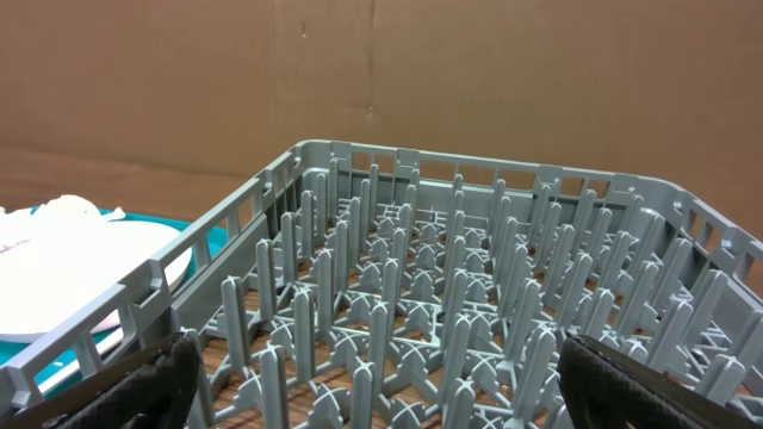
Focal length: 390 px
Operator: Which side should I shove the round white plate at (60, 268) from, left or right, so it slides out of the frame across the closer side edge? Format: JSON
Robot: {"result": "right"}
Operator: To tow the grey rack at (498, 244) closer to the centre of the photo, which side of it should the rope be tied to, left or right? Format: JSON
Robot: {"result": "left"}
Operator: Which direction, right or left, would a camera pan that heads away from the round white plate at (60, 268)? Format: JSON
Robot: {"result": "right"}
